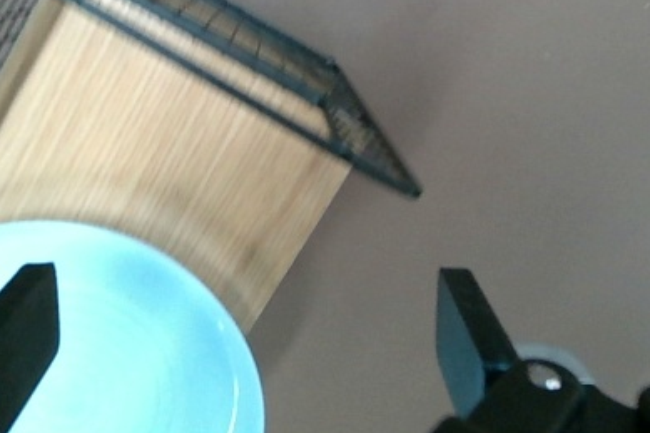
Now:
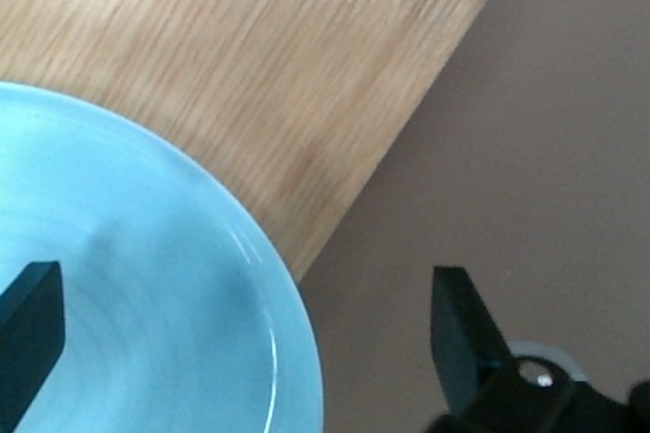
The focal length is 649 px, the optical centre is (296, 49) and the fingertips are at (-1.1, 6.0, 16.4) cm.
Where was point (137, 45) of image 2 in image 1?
[140, 186]
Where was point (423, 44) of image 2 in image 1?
[322, 180]
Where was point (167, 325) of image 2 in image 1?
[165, 357]
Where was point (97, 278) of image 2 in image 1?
[121, 332]
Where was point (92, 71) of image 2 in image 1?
[113, 202]
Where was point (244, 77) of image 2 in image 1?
[209, 203]
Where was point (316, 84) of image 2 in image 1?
[255, 205]
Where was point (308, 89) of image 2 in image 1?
[250, 208]
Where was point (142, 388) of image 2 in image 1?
[151, 401]
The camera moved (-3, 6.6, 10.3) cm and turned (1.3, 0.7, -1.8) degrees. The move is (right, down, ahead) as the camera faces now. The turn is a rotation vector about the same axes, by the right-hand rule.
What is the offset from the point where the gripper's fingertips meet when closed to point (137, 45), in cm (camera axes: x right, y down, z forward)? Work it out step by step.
Match in image 1: (140, 186)
Lens distortion: small
With the camera's turn undone = (140, 186) rotated by (-1.3, -0.7, 1.8) degrees = (126, 197)
Shift in y = 197 − 45 = 152 px
Pixels from centre = 197 − 49 = 148 px
Depth = (focal length × move down − pixels from centre × move ahead) / shift = (649 × 6.6 − 148 × 10.3) / 152 = (4283.4 − 1524.4) / 152 = 2759 / 152 = 18.2 cm
Right of the camera = (x − centre x) × depth / focal length = (137 − 296) × 18.2 / 649 = -4.5 cm
Down from the camera = (y − centre y) × depth / focal length = (45 − 49) × 18.2 / 649 = -0.1 cm
From the fingertips = (right, down, depth) − fingertips = (-4.5, -0.1, 18.2) − (-1.1, 6.0, 16.4) = (-3.4, -6.1, 1.8) cm
Between the fingers? no
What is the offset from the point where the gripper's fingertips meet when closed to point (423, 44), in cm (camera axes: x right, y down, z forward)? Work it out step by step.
Match in image 1: (322, 180)
Lens distortion: small
With the camera's turn undone = (322, 180) rotated by (-1.3, -0.7, 1.8) degrees = (310, 196)
Shift in y = 196 − 44 = 152 px
Pixels from centre = 196 − 49 = 147 px
Depth = (focal length × move down − pixels from centre × move ahead) / shift = (649 × 6.6 − 147 × 10.3) / 152 = (4283.4 − 1514.1) / 152 = 2769.3 / 152 = 18.2 cm
Right of the camera = (x − centre x) × depth / focal length = (423 − 296) × 18.2 / 649 = 3.6 cm
Down from the camera = (y − centre y) × depth / focal length = (44 − 49) × 18.2 / 649 = -0.1 cm
From the fingertips = (right, down, depth) − fingertips = (3.6, -0.1, 18.2) − (-1.1, 6.0, 16.4) = (4.7, -6.1, 1.8) cm
Between the fingers? no
